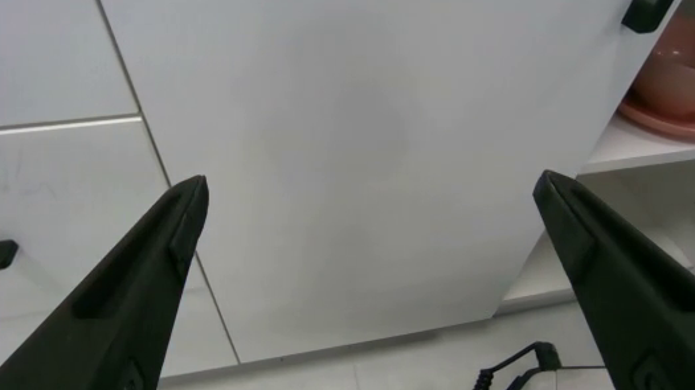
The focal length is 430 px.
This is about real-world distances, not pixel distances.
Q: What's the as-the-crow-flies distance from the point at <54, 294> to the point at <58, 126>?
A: roughly 20.7 cm
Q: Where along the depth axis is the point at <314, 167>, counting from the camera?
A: roughly 35.6 cm
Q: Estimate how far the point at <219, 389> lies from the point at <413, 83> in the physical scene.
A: roughly 58.3 cm
